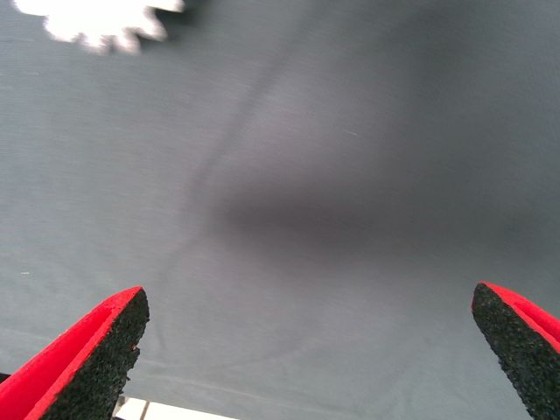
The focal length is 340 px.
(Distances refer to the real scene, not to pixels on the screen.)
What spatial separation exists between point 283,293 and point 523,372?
0.343 feet

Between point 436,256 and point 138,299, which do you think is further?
point 436,256

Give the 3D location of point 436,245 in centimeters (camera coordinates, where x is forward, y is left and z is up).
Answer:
(14.2, -6.5, -1.2)

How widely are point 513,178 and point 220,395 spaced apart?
214 mm

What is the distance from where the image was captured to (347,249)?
5.76 inches

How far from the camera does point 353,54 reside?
0.10 meters

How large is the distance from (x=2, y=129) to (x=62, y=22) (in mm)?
51

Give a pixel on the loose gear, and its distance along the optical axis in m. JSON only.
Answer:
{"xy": [105, 22], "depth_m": 0.097}

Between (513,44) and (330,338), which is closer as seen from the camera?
(513,44)

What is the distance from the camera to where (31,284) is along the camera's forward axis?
17.3cm

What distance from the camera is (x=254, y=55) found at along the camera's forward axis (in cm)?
10.1

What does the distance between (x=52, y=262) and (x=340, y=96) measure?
15.4 centimetres

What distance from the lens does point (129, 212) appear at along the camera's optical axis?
140 millimetres

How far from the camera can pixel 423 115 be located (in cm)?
10.9

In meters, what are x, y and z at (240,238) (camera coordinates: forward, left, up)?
(0.146, 0.018, -0.009)

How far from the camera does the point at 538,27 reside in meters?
0.09

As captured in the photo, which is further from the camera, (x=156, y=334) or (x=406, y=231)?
(x=156, y=334)

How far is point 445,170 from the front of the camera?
121 mm
